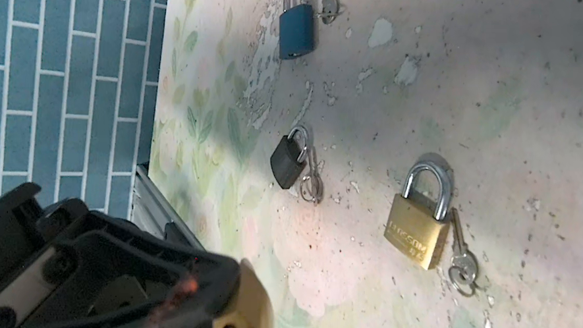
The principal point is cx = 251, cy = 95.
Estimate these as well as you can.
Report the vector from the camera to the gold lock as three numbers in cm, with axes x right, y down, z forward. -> [8.3, 5.4, 24.7]
